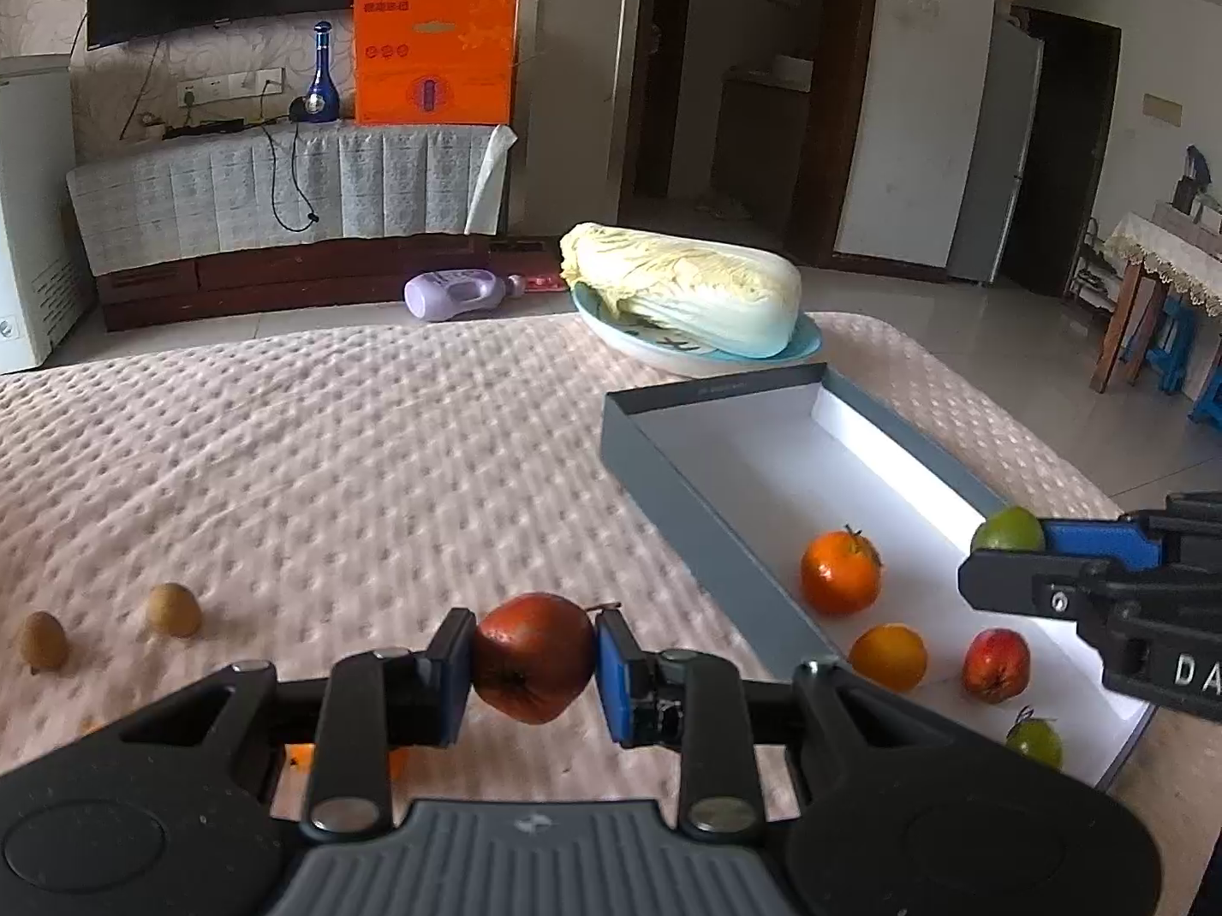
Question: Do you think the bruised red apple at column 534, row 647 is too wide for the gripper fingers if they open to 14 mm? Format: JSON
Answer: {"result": true}

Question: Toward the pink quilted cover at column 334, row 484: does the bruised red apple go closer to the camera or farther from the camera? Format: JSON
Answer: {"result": "farther"}

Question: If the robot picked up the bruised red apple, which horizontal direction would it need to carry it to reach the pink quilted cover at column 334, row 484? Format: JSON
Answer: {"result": "left"}

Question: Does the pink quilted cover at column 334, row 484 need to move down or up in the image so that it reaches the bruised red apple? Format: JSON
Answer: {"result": "down"}

